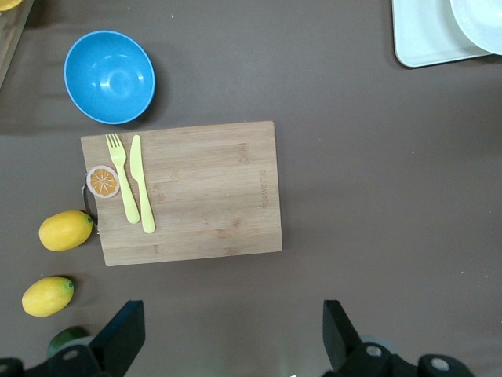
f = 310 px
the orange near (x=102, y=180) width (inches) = 2.1
